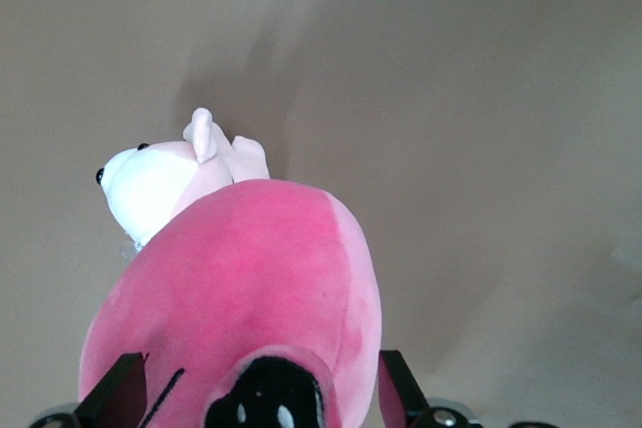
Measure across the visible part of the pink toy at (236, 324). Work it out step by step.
Actual size ≈ 12.4 cm
Opposite edges: (92, 324), (379, 324)
Apparent size = 379 − 92 = 287 px
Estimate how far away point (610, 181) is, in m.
0.522
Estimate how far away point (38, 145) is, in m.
0.487
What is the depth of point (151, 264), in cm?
18.6
